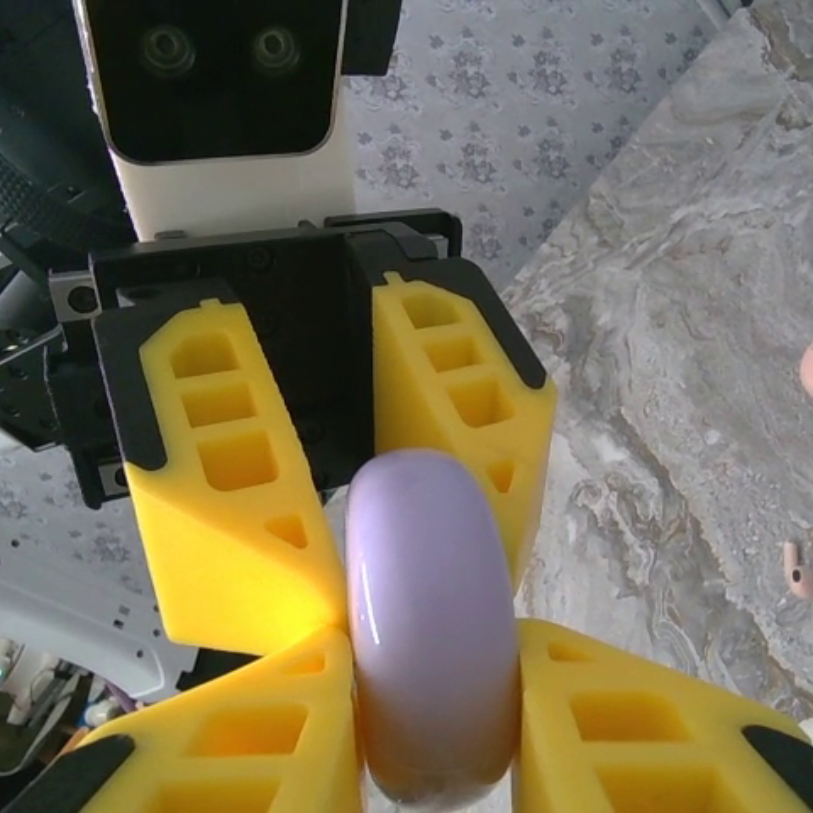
By how much, and which way, is the pink earbud at <801, 576> off to the side of the gripper? Use a full sentence. The lateral move that lines the hand up with the pink earbud at <801, 576> is 7.0 inches to the right.
how far do the fingers have to go forward to get to the pink earbud at <801, 576>
Use a full sentence. The axial distance from the jaws to the pink earbud at <801, 576> is 7.1 inches.
